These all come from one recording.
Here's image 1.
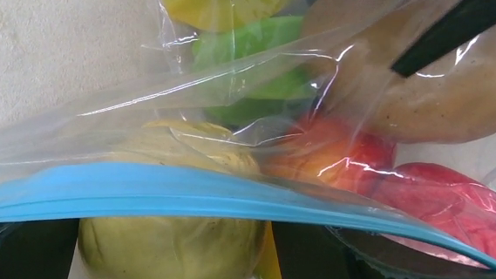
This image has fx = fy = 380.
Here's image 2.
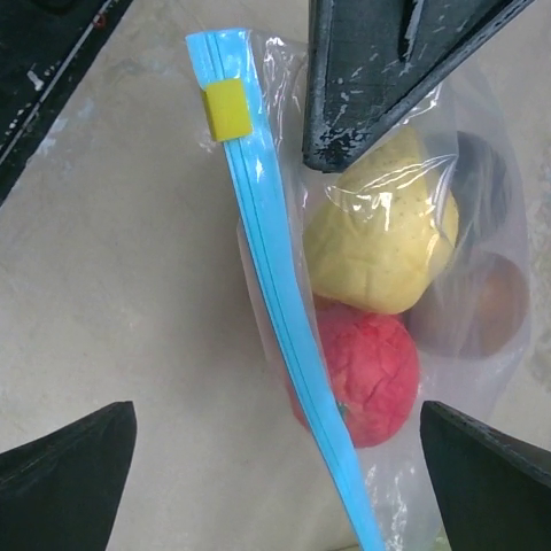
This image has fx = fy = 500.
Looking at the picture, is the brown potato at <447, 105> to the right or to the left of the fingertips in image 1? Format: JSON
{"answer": "right"}
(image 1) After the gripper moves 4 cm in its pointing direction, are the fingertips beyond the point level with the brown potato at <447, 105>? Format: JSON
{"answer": true}
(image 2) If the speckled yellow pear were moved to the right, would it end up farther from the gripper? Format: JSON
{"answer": true}
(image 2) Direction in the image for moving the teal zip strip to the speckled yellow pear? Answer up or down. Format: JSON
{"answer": "down"}
